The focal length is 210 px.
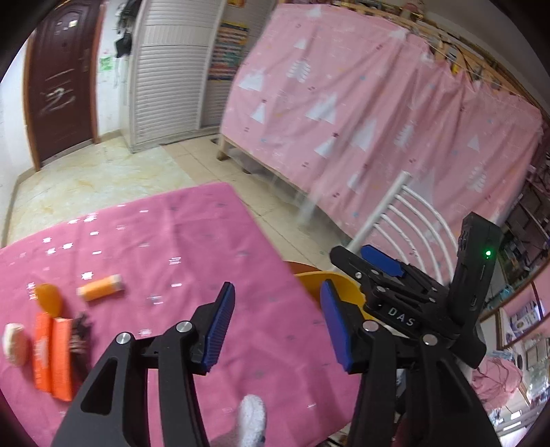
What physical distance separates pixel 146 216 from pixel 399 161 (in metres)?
1.215

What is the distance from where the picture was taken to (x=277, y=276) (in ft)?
0.875

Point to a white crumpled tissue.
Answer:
[253,420]

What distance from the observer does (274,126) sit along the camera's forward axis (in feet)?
4.315

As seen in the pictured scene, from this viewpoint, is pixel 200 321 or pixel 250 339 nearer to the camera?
pixel 200 321

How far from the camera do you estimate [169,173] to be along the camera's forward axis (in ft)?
4.932

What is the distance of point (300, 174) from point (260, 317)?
1198mm

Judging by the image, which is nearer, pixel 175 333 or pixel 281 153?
pixel 175 333

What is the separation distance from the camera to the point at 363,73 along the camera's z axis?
88.4 cm

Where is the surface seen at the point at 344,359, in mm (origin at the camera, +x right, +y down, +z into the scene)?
(26, 48, 68)

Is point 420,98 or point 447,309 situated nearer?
point 447,309

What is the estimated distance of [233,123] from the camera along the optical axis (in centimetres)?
148.8

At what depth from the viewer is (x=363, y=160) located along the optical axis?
1058mm

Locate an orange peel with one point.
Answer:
(50,297)

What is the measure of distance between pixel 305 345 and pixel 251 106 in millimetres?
1567

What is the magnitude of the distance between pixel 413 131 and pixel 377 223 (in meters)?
0.769

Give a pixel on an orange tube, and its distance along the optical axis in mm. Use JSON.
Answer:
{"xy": [100, 287], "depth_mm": 167}

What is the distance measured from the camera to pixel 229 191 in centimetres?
35.1

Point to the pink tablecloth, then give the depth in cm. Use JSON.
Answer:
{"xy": [193, 241], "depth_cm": 26.5}

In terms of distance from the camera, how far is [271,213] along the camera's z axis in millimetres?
1506

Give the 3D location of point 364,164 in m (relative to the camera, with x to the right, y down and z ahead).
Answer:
(0.490, -0.386, 1.059)

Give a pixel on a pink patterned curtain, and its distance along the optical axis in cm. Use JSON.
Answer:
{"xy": [378, 103], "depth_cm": 91.3}
